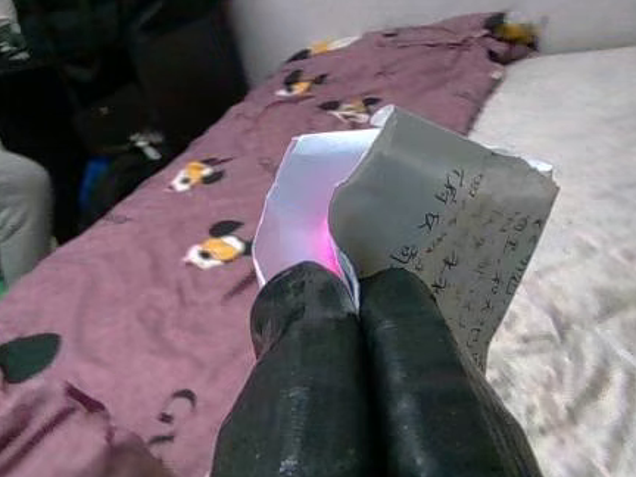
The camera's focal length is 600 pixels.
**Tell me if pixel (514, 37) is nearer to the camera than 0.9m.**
No.

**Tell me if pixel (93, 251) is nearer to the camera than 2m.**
Yes.

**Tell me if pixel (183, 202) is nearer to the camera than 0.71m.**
No.

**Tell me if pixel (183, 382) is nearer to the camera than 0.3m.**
No.

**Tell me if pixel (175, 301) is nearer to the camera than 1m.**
Yes.

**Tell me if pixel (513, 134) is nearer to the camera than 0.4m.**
No.

